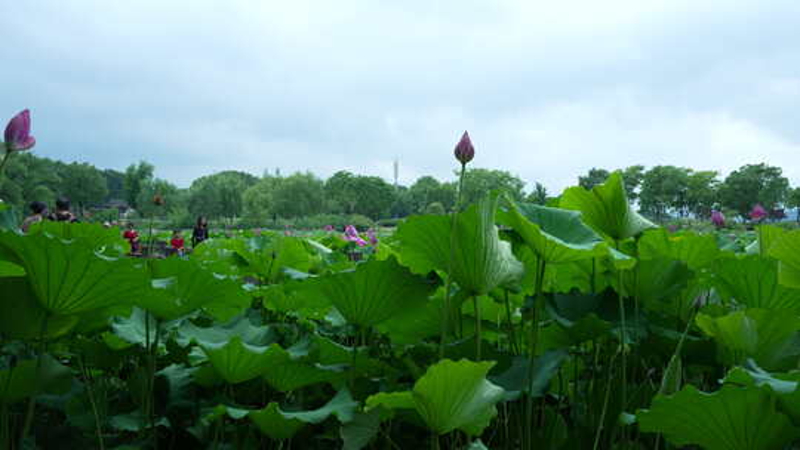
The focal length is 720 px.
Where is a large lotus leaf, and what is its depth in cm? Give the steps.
Pixel: (372, 290)
Endpoints: (307, 292), (431, 289)
Apparent span = sqrt((431 - 307)**2 + (292 - 289)**2) = 124 px
Real span ~ 42.9 cm
Distance = focal length * real span / apparent span = 720 * 42.9 / 124 = 249.1 cm
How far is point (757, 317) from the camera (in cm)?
241.1
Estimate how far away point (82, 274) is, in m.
2.286
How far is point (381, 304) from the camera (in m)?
2.514
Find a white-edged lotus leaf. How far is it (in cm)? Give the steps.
Pixel: (449, 397)
Endpoints: (366, 401), (502, 394)
Apparent span = sqrt((502 - 366)**2 + (401 - 394)**2) = 136 px
Real span ~ 41.1 cm
Distance = focal length * real span / apparent span = 720 * 41.1 / 136 = 217.6 cm
